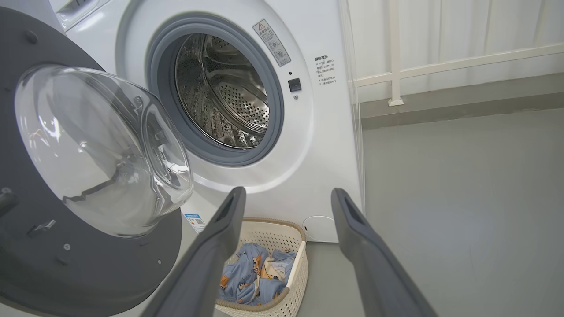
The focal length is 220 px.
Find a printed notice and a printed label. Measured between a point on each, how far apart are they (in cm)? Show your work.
Printed notice: pixel (263, 29), depth: about 35.6 cm
Printed label: pixel (324, 62), depth: about 34.3 cm
Gap in the image plane: about 11.7 cm
Depth gap = 35.6 - 34.3 = 1.3 cm
Straight-line distance = sqrt(gap in the image plane^2 + depth gap^2) = sqrt(11.7^2 + 1.3^2) = 11.8 cm
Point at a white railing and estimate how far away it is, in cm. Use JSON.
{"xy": [398, 74], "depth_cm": 99.7}
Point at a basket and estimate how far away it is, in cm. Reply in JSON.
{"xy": [279, 234], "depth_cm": 57.8}
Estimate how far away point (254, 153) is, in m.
0.51
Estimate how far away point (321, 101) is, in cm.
38.0
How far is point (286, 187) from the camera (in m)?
0.52
